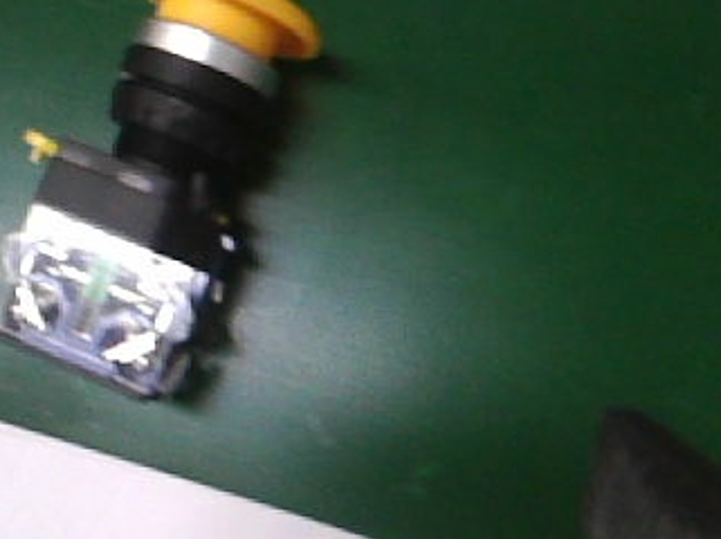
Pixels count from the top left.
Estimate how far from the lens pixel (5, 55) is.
219mm
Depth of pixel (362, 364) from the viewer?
208mm
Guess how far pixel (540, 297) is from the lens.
209mm
